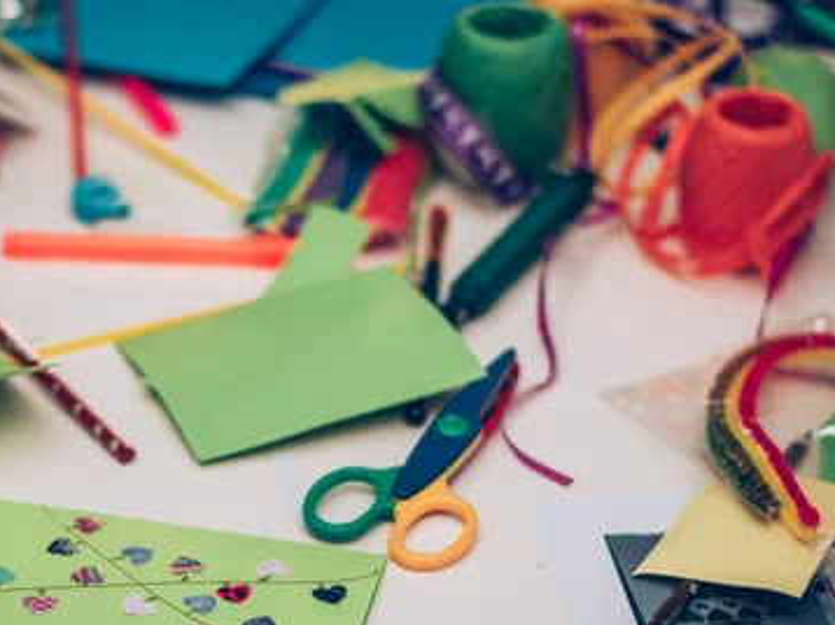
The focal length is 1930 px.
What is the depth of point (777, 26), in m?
1.041
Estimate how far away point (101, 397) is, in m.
0.834
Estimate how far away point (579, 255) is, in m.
0.916
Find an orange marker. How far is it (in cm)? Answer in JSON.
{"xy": [148, 248], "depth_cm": 91.4}
